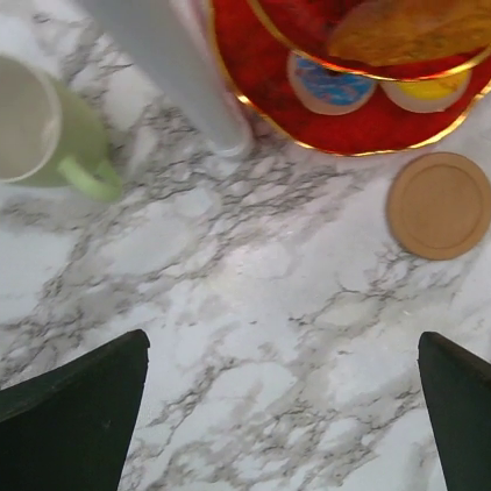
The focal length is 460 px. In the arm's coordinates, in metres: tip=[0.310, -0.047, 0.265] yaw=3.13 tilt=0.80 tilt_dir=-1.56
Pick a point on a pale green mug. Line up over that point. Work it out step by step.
Pale green mug: at (14, 122)
Where the gripper would land: (301, 285)
Gap right in the image ~ -0.214 m
Gap up in the image ~ 0.128 m
Image right, in the arm's axes = (cos(yaw), sin(yaw)) = (cos(3.13), sin(3.13)) = (-1.000, 0.012)
Image up, in the arm's axes = (-sin(yaw), cos(yaw)) = (-0.012, -1.000)
Move = gap right * image right + gap up * image up = -0.214 * (-1.000, 0.012) + 0.128 * (-0.012, -1.000) = (0.212, -0.131) m
Target = tip + move = (0.310, -0.047) + (0.212, -0.131) = (0.522, -0.178) m
Length of the move = sqrt(0.212**2 + (-0.131)**2) = 0.249 m
Already lined up (within 0.02 m)? 0.249 >= 0.02, so no
